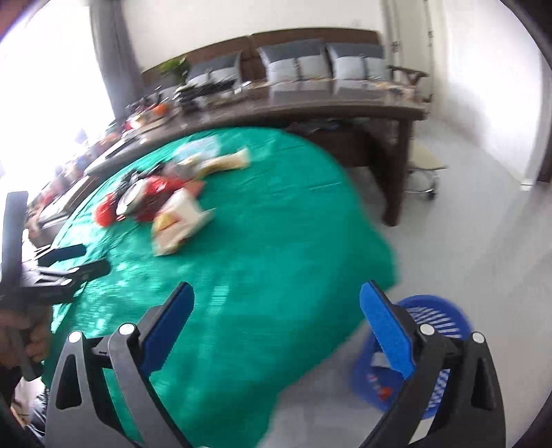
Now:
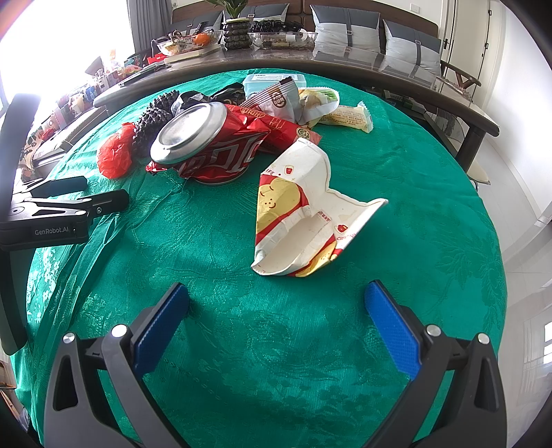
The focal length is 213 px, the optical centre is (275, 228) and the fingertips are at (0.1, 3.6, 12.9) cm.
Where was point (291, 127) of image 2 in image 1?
[180, 184]
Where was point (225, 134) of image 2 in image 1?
[149, 195]
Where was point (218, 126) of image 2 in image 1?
[144, 193]
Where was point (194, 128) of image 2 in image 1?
[134, 194]
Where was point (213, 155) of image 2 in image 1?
[148, 206]
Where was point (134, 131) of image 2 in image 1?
[113, 198]
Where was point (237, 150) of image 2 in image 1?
[157, 202]
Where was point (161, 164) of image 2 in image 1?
[125, 214]
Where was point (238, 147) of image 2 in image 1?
[158, 200]
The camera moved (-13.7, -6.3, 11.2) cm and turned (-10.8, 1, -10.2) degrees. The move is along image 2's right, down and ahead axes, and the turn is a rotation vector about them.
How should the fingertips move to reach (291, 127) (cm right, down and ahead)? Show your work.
Match in image 1: (180, 184)
Lens distortion: too large to triangulate
Depth by eye ≈ 15.7 cm
Right of the camera ≈ 1.3 cm
Down from the camera ≈ -8.1 cm
Offset = (right, down, depth) − fingertips = (1.3, -8.1, 15.7) − (0.1, 3.6, 12.9) = (1.2, -11.7, 2.8) cm
Would the fingertips close on that exact spot? no
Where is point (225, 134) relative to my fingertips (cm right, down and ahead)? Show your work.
Match in image 1: (149, 195)
Lens distortion: too large to triangulate
Depth by eye ≈ 14.0 cm
Right of the camera ≈ -3.6 cm
Down from the camera ≈ -6.8 cm
Offset = (right, down, depth) − fingertips = (-3.6, -6.8, 14.0) − (0.1, 3.6, 12.9) = (-3.7, -10.4, 1.1) cm
Would the fingertips close on that exact spot? no
